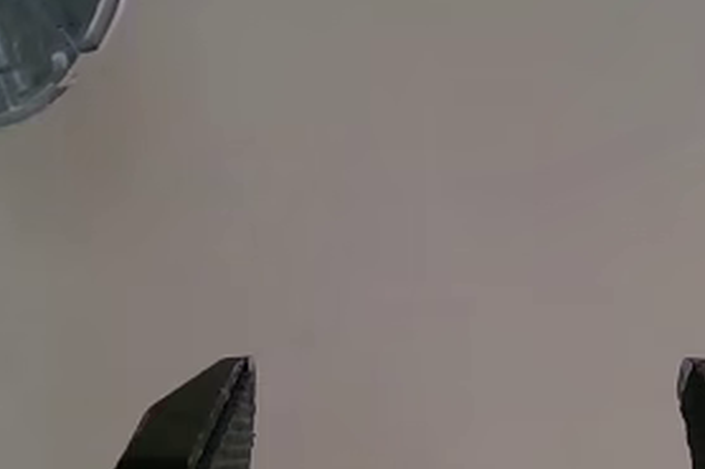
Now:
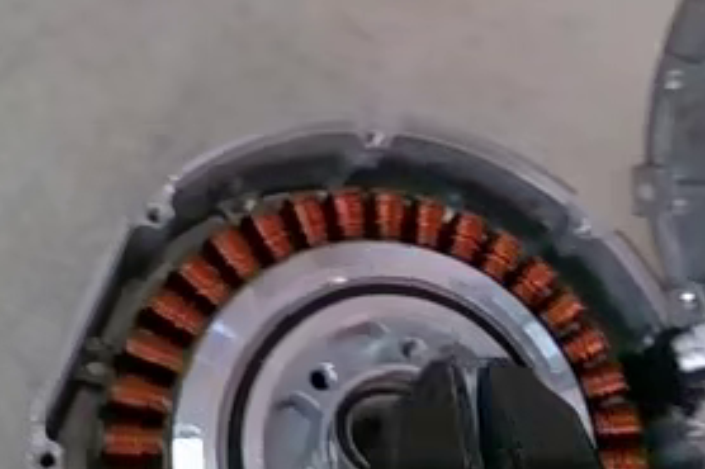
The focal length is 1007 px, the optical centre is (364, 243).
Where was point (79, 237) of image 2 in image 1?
out of view
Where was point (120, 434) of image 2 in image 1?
out of view
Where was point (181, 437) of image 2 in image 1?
out of view
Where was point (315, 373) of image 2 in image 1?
out of view
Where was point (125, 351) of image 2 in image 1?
out of view
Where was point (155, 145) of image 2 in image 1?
out of view
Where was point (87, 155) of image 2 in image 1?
out of view
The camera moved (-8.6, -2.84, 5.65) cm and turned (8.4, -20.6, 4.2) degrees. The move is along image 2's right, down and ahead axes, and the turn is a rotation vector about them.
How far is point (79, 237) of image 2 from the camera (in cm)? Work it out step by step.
Same point in image 1: out of view, so can't triangulate
Depth by eye: about 15.0 cm
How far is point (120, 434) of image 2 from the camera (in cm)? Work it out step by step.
Same point in image 1: out of view, so can't triangulate
Depth by eye: about 10.7 cm
